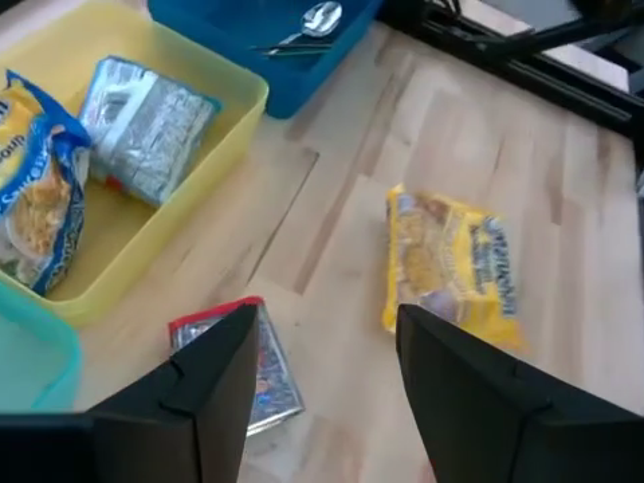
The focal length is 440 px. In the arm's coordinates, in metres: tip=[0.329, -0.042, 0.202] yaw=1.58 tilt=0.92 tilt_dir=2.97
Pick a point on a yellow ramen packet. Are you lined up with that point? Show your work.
Yellow ramen packet: pixel (458, 262)
Spot straight below the gripper: (235, 439)
Gap right in the image ≈ 0.172 m
Gap up in the image ≈ 0.135 m
Image right, in the arm's axes = (cos(yaw), sin(yaw)) = (cos(1.58), sin(1.58)) = (-0.009, 1.000)
Image up, in the arm's axes = (-sin(yaw), cos(yaw)) = (-1.000, -0.009)
Move = gap right × image right + gap up × image up = 0.172 × (-0.009, 1.000) + 0.135 × (-1.000, -0.009) = (-0.137, 0.171) m
Target = tip + move = (0.329, -0.042) + (-0.137, 0.171) = (0.192, 0.129) m
Distance to move = √((-0.137)² + 0.171²) = 0.219 m
Lined up (within 0.02 m)? 0.219 ≥ 0.02, so no
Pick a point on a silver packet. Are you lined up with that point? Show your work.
Silver packet: pixel (145, 121)
Spot straight below the gripper: (235, 439)
Gap right in the image ≈ -0.092 m
Gap up in the image ≈ 0.224 m
Image right, in the arm's axes = (cos(yaw), sin(yaw)) = (cos(1.58), sin(1.58)) = (-0.009, 1.000)
Image up, in the arm's axes = (-sin(yaw), cos(yaw)) = (-1.000, -0.009)
Move = gap right × image right + gap up × image up = -0.092 × (-0.009, 1.000) + 0.224 × (-1.000, -0.009) = (-0.223, -0.094) m
Target = tip + move = (0.329, -0.042) + (-0.223, -0.094) = (0.106, -0.136) m
Distance to move = √((-0.223)² + (-0.094)²) = 0.242 m
Lined up (within 0.02 m)? 0.242 ≥ 0.02, so no
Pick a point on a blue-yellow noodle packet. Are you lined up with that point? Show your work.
Blue-yellow noodle packet: pixel (0, 188)
Spot straight below the gripper: (235, 439)
Gap right in the image ≈ -0.174 m
Gap up in the image ≈ 0.145 m
Image right, in the arm's axes = (cos(yaw), sin(yaw)) = (cos(1.58), sin(1.58)) = (-0.009, 1.000)
Image up, in the arm's axes = (-sin(yaw), cos(yaw)) = (-1.000, -0.009)
Move = gap right × image right + gap up × image up = -0.174 × (-0.009, 1.000) + 0.145 × (-1.000, -0.009) = (-0.143, -0.175) m
Target = tip + move = (0.329, -0.042) + (-0.143, -0.175) = (0.186, -0.217) m
Distance to move = √((-0.143)² + (-0.175)²) = 0.226 m
Lined up (within 0.02 m)? 0.226 ≥ 0.02, so no
